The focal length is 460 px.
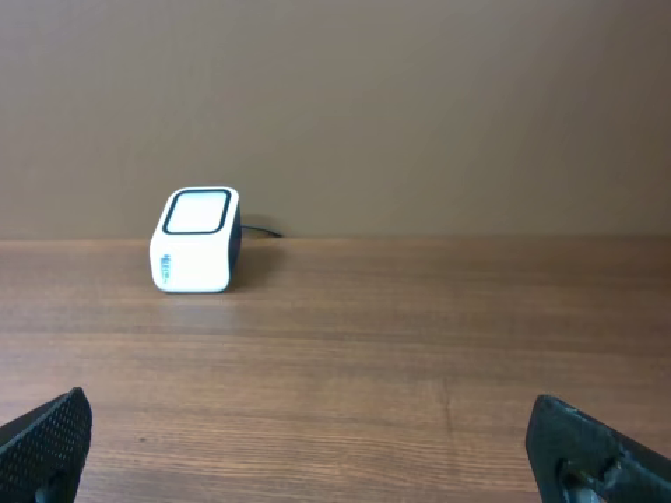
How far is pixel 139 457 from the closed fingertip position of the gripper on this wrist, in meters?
0.271

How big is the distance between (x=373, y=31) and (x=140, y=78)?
0.970ft

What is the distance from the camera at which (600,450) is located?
7.5 cm

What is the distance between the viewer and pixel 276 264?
1.856 ft

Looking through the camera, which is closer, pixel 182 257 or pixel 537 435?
pixel 537 435

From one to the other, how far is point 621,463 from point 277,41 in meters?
0.556

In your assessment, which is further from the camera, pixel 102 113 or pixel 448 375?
pixel 102 113

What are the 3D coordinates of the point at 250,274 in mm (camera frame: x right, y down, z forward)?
(-103, 28, 544)

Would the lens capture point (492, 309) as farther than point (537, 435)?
Yes

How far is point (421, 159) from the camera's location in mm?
594

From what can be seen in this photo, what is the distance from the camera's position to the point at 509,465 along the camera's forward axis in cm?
30.1

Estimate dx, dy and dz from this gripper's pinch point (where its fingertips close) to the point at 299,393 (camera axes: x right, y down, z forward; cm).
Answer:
(-2.3, 7.9, 26.8)

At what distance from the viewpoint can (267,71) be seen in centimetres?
55.1

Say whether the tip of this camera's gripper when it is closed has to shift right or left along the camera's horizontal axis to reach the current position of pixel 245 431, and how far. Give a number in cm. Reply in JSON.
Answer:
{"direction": "left", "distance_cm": 6.0}

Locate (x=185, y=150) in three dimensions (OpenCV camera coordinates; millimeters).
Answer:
(-202, -136, 596)

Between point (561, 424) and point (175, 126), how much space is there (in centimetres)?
59.1

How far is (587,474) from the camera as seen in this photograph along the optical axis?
7.8cm

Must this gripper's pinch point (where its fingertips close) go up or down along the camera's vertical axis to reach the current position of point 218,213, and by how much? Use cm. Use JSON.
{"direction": "up", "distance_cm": 8.0}

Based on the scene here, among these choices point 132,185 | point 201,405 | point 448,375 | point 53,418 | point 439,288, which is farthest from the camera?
point 132,185

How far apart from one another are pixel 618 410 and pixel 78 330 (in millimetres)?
482

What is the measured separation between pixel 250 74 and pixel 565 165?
0.413 m

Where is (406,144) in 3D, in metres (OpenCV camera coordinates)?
(0.089, -0.137, 0.586)

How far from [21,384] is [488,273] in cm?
48.5

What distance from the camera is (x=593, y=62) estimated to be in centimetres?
53.9

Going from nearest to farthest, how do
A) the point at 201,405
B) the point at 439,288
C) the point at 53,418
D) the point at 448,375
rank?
1. the point at 53,418
2. the point at 201,405
3. the point at 448,375
4. the point at 439,288

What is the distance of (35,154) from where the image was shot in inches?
23.79

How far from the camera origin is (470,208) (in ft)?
2.037
